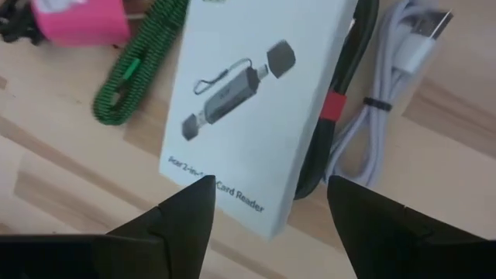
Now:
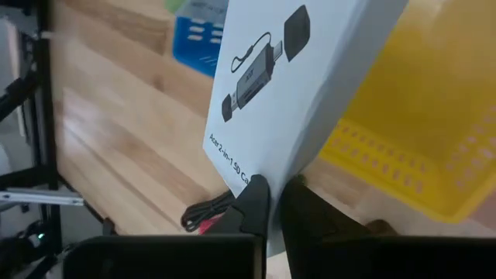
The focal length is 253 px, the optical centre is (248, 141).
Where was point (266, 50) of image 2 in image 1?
moved
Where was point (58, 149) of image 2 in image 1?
out of view
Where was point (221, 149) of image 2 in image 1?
moved
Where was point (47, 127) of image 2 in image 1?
out of view
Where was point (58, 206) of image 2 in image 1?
out of view
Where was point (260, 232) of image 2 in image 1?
on the gripper
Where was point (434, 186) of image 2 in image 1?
out of view
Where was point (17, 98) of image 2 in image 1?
out of view
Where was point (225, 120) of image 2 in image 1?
moved
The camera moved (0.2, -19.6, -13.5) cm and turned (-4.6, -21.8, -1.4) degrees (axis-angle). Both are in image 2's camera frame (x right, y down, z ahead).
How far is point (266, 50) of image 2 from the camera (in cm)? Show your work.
In image 1: it moved, so can't triangulate
Depth ≈ 10.0 cm
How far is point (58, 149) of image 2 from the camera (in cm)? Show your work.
In image 1: out of view, so can't triangulate
Depth ≈ 54.1 cm
